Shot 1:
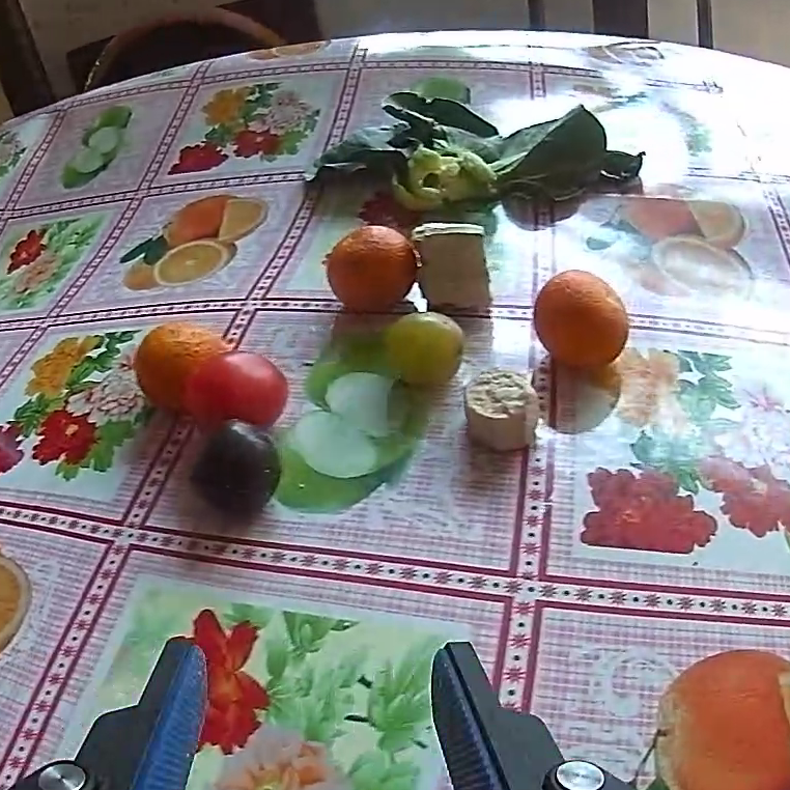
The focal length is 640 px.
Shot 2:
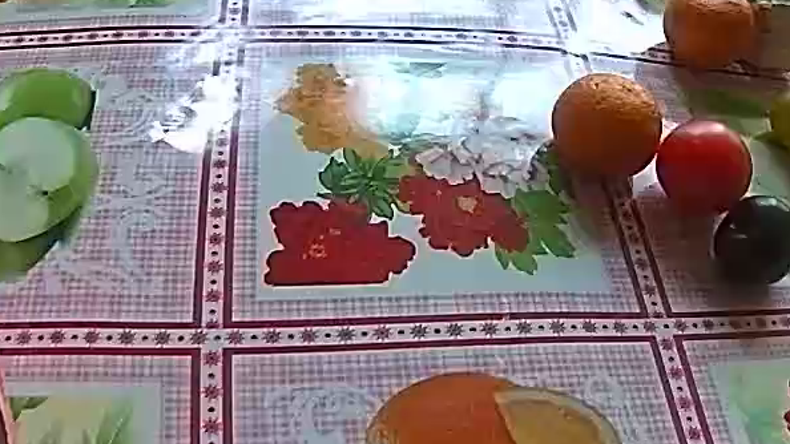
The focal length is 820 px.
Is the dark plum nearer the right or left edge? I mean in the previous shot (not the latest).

left

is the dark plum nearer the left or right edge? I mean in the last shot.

right

